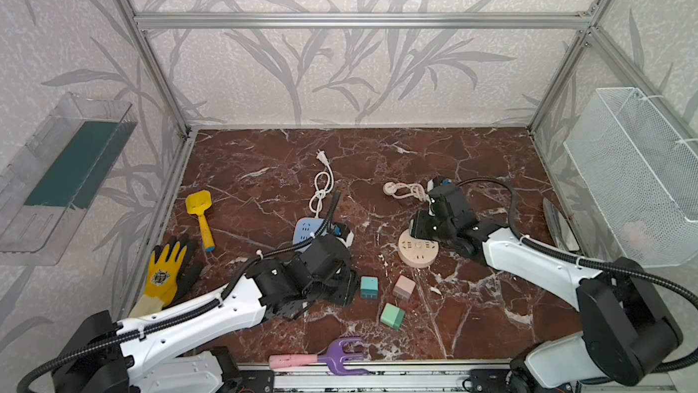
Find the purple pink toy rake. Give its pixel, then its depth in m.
(336, 356), 0.786 m
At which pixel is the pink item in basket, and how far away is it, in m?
(635, 233), 0.761 m
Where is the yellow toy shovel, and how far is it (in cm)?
(196, 203), 102.6 cm
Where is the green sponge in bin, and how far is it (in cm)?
(77, 175), 64.1 cm
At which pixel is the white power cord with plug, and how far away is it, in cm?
(324, 181), 109.7 cm
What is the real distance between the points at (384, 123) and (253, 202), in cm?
52.4
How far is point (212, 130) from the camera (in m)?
1.241
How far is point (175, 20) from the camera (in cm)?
96.6
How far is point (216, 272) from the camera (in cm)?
91.5
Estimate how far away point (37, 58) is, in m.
0.690
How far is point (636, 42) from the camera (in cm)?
86.0
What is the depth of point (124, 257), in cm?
95.2
